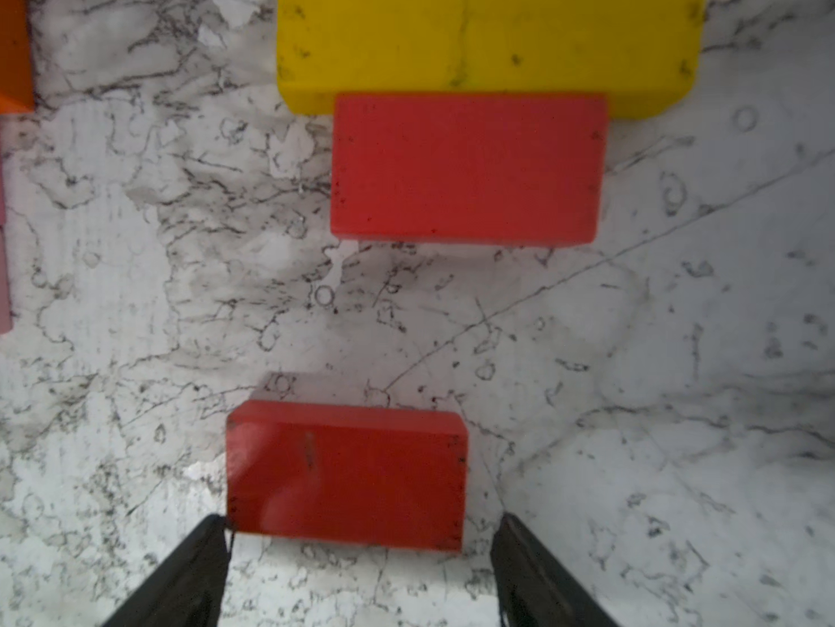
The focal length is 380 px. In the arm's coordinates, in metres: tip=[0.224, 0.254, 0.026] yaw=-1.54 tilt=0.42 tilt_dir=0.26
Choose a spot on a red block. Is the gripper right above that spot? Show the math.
Red block: pixel (333, 472)
Where the gripper would land: (366, 542)
Offset right in the image ~ -0.009 m
Offset up in the image ~ 0.016 m
Image right, in the arm's axes = (cos(yaw), sin(yaw)) = (cos(-1.54), sin(-1.54)) = (0.031, -1.000)
Image up, in the arm's axes = (-sin(yaw), cos(yaw)) = (1.000, 0.031)
Move = offset right * image right + offset up * image up = -0.009 * (0.031, -1.000) + 0.016 * (1.000, 0.031) = (0.016, 0.009) m
Goal = tip + move = (0.224, 0.254) + (0.016, 0.009) = (0.240, 0.263) m
Distance to move = sqrt(0.016**2 + 0.009**2) = 0.018 m
Lined up (within 0.02 m)? 0.018 < 0.02, so yes
